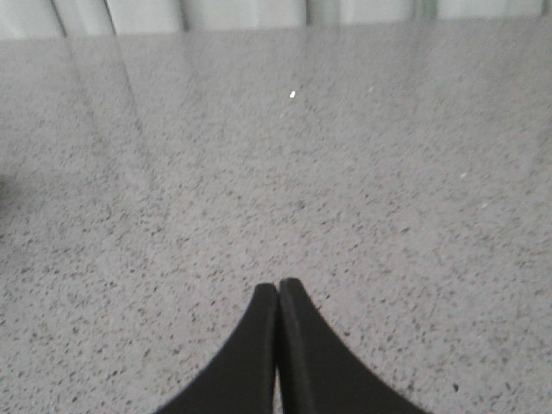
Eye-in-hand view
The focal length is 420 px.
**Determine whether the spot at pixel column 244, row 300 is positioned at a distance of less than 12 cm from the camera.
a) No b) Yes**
a

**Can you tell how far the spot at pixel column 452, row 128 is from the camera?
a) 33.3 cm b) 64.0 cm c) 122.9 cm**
a

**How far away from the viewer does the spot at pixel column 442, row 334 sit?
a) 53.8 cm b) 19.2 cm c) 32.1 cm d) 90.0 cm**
b

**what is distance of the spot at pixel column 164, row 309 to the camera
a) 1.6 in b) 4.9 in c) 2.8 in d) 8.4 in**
d

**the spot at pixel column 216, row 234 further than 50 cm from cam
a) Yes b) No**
b

